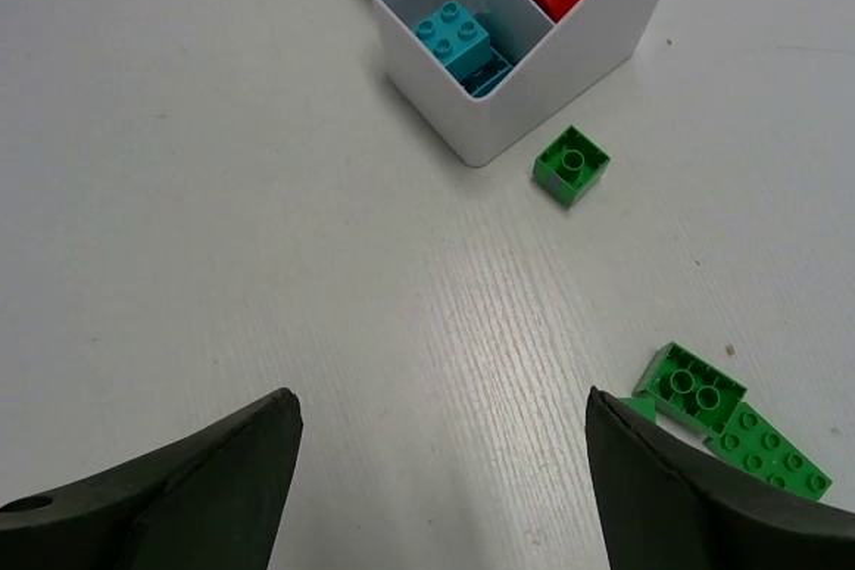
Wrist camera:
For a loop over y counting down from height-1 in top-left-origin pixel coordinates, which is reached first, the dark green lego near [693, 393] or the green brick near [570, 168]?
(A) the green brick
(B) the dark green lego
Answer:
(B) the dark green lego
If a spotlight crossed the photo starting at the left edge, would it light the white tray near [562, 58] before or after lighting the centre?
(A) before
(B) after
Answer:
(B) after
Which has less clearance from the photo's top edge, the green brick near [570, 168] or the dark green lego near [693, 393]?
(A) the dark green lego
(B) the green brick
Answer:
(B) the green brick
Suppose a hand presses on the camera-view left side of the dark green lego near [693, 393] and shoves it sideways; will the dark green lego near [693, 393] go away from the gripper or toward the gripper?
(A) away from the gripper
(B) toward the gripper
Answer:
(A) away from the gripper
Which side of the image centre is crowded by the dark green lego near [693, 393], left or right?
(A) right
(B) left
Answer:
(A) right
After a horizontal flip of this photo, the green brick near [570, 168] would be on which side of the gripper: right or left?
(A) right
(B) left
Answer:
(B) left
